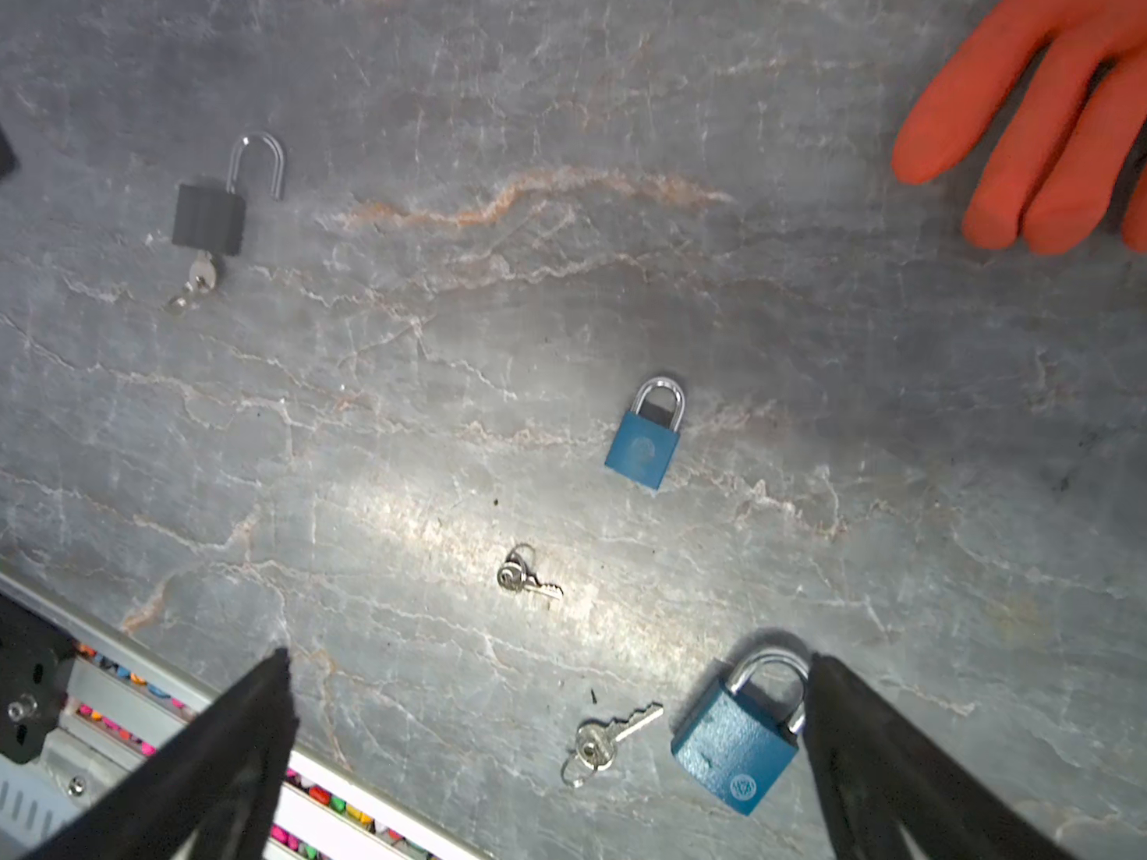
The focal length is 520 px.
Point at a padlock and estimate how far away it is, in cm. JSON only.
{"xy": [734, 747], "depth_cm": 21.0}
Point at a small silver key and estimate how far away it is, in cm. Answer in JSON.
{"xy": [599, 737], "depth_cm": 23.3}
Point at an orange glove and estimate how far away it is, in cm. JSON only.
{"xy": [1103, 19], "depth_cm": 17.7}
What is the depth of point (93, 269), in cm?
28.5
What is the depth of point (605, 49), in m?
0.229
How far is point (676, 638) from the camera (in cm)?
22.7
